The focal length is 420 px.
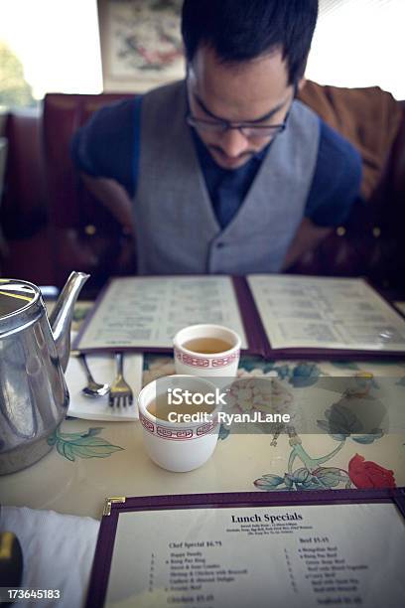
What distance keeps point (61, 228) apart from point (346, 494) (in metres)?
0.95

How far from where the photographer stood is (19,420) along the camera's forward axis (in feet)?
1.26

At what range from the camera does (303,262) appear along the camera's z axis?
1.13 meters

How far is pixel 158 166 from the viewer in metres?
0.93

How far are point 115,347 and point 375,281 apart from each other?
0.81m

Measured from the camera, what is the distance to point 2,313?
0.37m

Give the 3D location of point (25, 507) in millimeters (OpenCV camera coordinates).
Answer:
(-165, 189, 392)

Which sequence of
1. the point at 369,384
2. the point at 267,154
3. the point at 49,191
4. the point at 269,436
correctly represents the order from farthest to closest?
the point at 49,191 > the point at 267,154 > the point at 369,384 > the point at 269,436

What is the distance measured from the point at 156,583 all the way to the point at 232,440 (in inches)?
6.9

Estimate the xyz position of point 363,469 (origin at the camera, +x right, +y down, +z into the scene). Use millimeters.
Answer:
(170, 175, 445)

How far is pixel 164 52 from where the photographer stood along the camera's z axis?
1.06 meters

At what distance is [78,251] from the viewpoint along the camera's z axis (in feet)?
3.69

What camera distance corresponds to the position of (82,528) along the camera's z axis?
37 cm

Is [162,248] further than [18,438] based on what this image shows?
Yes

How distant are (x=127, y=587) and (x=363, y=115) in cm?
104

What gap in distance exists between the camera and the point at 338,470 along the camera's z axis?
0.44 m

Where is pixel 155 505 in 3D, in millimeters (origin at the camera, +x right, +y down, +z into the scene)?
(-44, 187, 392)

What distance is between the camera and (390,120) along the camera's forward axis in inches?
39.6

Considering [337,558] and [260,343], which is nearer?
[337,558]

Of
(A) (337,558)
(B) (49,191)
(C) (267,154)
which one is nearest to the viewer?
(A) (337,558)

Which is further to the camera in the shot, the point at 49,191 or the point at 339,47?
the point at 49,191

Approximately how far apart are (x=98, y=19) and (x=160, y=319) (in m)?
0.69

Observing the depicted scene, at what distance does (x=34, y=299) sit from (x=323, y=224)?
2.69 ft
